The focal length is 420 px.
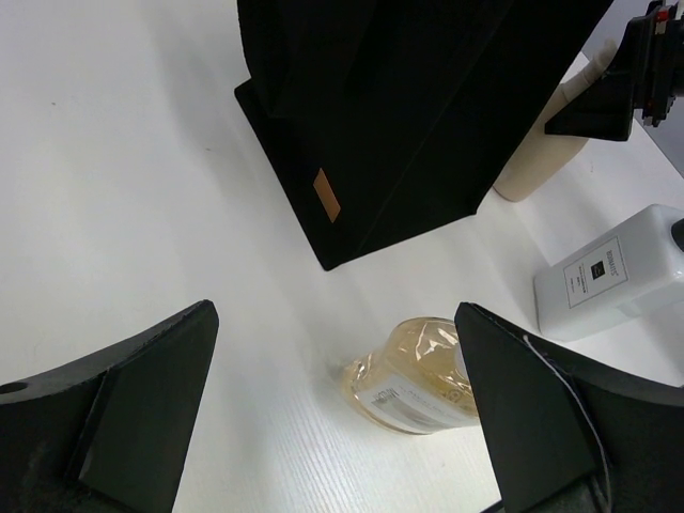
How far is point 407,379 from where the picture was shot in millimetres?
261

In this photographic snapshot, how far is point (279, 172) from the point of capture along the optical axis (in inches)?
18.02

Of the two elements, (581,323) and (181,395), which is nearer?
(181,395)

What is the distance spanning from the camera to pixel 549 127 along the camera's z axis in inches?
17.32

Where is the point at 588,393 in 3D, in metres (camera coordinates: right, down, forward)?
(0.043, 0.023, 0.072)

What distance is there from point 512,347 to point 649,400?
40mm

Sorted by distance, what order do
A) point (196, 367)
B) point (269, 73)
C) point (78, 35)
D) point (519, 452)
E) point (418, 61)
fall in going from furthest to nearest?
point (78, 35) → point (269, 73) → point (418, 61) → point (196, 367) → point (519, 452)

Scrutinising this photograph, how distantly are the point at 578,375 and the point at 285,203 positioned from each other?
38.9 cm

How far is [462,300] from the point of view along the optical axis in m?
0.45

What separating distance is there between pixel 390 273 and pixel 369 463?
0.18m

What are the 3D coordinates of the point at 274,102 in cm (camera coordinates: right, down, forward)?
(-5.1, -11.6, 30.5)

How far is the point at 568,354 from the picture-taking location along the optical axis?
9.5cm

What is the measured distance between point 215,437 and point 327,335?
0.424 feet

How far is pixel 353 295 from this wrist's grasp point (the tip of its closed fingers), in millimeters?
270

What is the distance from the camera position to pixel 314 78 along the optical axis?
289mm

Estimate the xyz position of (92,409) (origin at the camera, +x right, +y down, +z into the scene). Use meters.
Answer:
(-0.047, 0.028, 0.076)

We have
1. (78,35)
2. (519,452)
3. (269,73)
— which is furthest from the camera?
(78,35)

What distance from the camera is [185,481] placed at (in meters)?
0.31

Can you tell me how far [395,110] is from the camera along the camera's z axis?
28.4 cm

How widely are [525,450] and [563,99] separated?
16.88 inches

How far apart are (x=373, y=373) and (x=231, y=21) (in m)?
0.50

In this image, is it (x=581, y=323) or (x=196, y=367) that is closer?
(x=196, y=367)

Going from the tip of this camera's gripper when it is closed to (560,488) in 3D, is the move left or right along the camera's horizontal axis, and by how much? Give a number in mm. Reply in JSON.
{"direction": "right", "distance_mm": 44}

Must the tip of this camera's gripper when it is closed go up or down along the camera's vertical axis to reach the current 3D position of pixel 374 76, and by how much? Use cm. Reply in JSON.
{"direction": "up", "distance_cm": 14.6}

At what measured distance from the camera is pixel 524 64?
0.30 m

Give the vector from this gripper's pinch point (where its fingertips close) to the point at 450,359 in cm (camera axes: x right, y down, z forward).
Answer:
(6.5, 3.9, 9.7)
